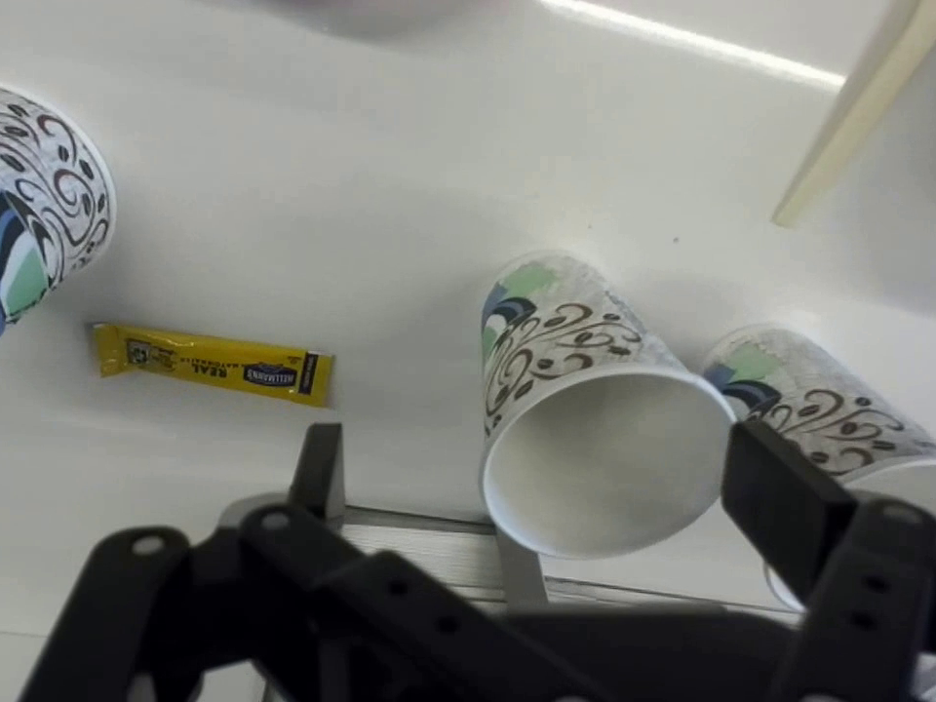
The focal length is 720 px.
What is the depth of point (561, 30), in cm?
27.2
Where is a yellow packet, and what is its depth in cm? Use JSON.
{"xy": [215, 365], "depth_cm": 34.6}
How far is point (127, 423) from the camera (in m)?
0.37
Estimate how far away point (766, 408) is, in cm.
30.5
